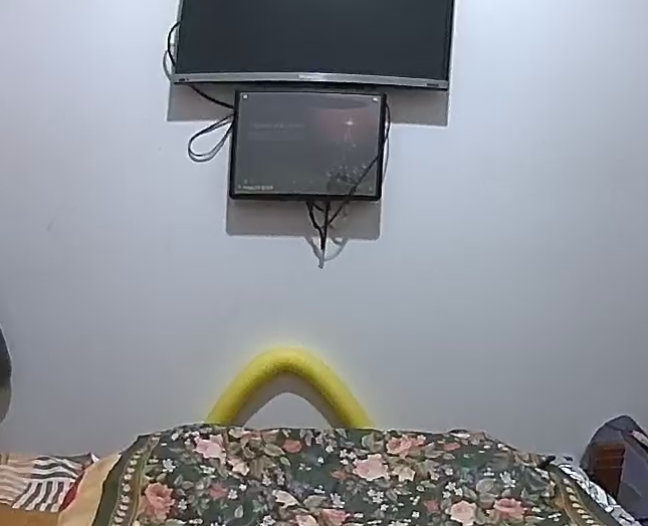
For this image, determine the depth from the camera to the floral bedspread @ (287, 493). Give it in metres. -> 0.84 meters
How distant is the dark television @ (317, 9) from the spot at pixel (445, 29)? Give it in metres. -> 0.35 meters
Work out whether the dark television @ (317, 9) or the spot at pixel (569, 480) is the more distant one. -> The dark television @ (317, 9)
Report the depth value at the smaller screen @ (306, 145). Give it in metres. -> 1.60 meters
